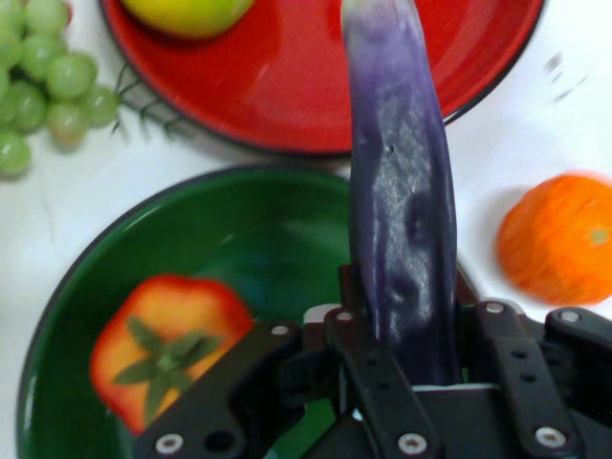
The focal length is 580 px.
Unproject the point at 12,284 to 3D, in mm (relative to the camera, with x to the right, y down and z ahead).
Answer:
(-147, 28, 292)

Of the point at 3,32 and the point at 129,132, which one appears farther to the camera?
the point at 129,132

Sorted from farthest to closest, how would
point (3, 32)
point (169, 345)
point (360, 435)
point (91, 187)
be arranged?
point (91, 187), point (3, 32), point (169, 345), point (360, 435)

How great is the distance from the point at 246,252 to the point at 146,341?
7.9 cm

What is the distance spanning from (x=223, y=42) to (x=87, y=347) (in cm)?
17.1

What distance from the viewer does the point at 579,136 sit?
0.311 meters

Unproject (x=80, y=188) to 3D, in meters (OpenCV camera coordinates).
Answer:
(-0.117, -0.021, 0.302)

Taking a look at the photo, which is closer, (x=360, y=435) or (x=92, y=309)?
(x=360, y=435)

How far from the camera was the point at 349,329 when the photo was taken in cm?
13.7

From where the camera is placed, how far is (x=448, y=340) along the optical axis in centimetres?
16.1

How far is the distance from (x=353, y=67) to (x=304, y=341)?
0.280 ft

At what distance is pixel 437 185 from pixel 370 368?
70 millimetres

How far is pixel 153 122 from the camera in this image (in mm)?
309

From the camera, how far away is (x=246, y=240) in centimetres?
29.3

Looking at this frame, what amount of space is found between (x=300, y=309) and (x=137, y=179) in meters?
0.109

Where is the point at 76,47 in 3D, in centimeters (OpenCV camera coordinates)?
(-12.5, -9.9, 31.8)

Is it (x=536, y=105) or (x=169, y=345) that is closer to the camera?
(x=169, y=345)

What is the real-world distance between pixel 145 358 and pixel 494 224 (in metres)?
0.184

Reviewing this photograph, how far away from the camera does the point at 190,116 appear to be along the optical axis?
269 millimetres

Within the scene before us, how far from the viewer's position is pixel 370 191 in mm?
168

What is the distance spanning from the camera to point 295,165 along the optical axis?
0.277 m

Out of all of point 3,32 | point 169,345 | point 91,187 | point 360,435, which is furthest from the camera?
point 91,187

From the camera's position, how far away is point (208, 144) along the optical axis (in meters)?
0.307
